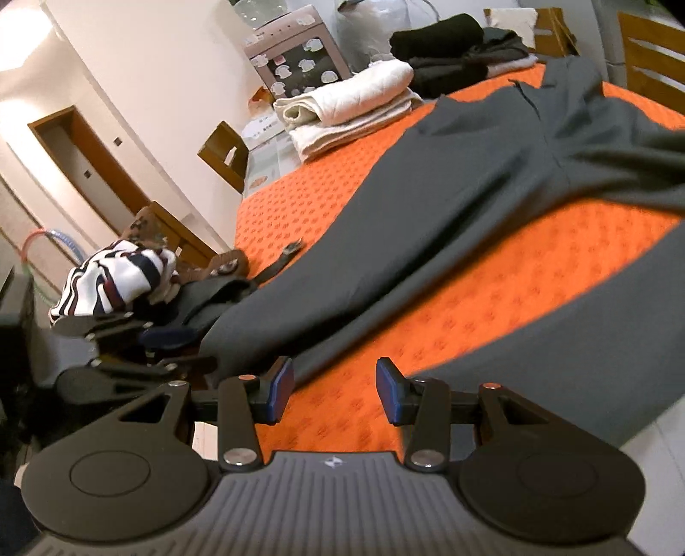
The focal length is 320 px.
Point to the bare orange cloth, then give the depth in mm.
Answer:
(492, 291), 237 mm

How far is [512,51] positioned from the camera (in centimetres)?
49.8

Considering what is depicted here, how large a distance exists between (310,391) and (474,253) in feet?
0.62

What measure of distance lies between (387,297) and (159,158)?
1.33 m

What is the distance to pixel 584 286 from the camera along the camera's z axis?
19.3 centimetres

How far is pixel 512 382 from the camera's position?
0.17 meters

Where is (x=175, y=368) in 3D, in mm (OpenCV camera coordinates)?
(-123, 62, 217)

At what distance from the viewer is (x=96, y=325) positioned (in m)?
0.22

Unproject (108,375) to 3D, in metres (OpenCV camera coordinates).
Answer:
(-0.159, 0.061, 0.176)

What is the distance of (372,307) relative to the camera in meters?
0.27

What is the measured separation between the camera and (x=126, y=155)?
8.759 feet

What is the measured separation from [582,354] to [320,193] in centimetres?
42.4

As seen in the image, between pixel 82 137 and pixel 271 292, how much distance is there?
3.74 m

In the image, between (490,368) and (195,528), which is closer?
(195,528)

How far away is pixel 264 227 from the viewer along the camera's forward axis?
49.7cm

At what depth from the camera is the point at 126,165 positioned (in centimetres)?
274.5

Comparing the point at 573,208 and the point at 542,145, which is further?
the point at 542,145

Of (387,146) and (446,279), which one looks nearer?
(446,279)
